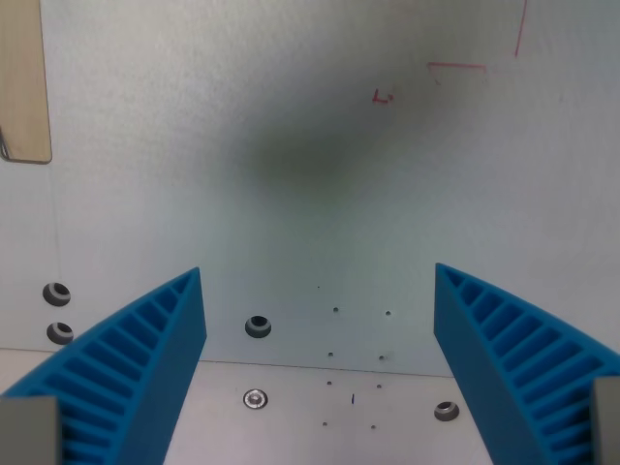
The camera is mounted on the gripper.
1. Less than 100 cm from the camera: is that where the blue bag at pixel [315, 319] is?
not in the image
2. Say which is more distant from the camera: point [494, 21] or point [193, 434].
point [193, 434]
3. Find a screw and give the pixel.
[256, 398]
4. Where in the image do you see the light wooden board, and how far from the camera (in cm)?
[24, 81], 33.9 cm
5. What's the camera's distance to point [238, 305]? Use cm. Leave out the unit.
40.4
